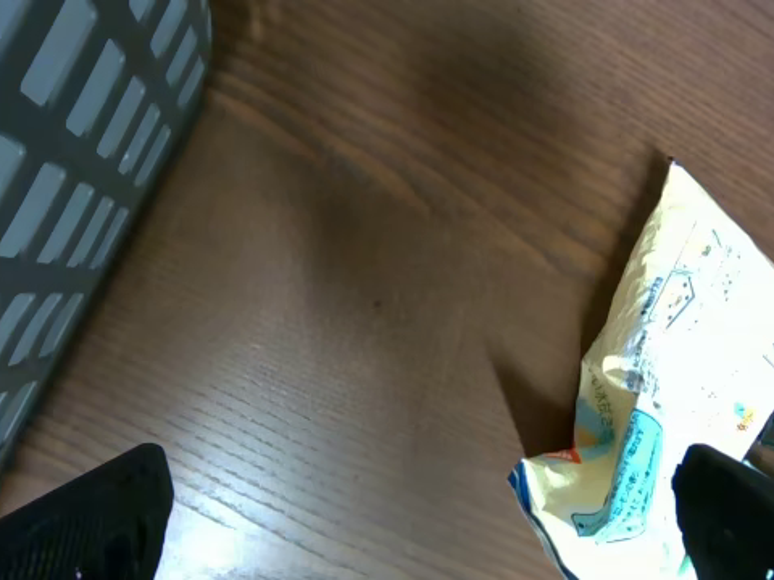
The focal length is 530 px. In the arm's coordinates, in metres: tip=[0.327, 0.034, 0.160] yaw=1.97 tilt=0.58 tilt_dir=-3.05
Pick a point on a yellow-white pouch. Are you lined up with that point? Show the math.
Yellow-white pouch: at (713, 332)
Where the gripper would land: (349, 388)
Gap right in the image ≈ 0.169 m
Gap up in the image ≈ 0.028 m
Image right, in the arm's axes = (cos(yaw), sin(yaw)) = (cos(1.97), sin(1.97)) = (-0.389, 0.921)
Image up, in the arm's axes = (-sin(yaw), cos(yaw)) = (-0.921, -0.389)
Move = gap right * image right + gap up * image up = 0.169 * (-0.389, 0.921) + 0.028 * (-0.921, -0.389) = (-0.092, 0.145) m
Goal = tip + move = (0.327, 0.034) + (-0.092, 0.145) = (0.235, 0.179) m
Distance to move = sqrt((-0.092)^2 + 0.145^2) = 0.172 m
Lined up (within 0.02 m)? 0.172 >= 0.02, so no
